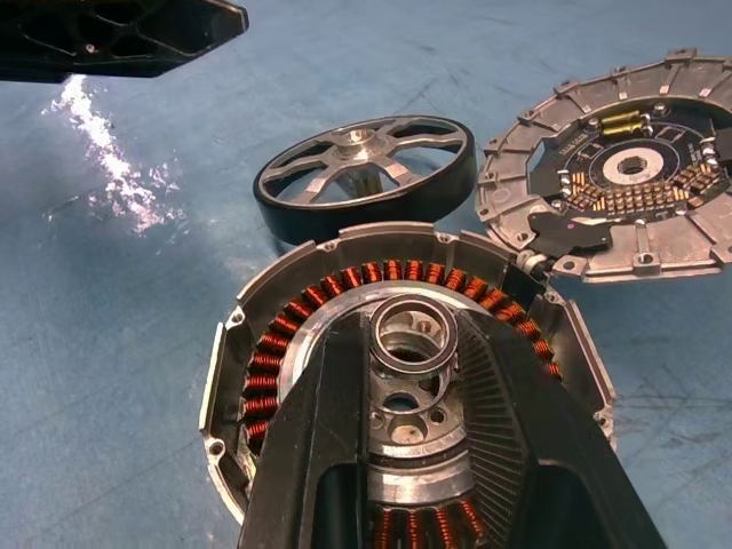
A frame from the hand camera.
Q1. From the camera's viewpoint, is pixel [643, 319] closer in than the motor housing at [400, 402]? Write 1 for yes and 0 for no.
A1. 0

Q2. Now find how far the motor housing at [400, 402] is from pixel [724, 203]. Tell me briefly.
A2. Straight line: 3.7 inches.

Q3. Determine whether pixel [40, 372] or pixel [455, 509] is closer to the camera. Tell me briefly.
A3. Pixel [455, 509] is closer.

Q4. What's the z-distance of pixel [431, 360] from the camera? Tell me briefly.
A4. Roughly 3.8 inches.

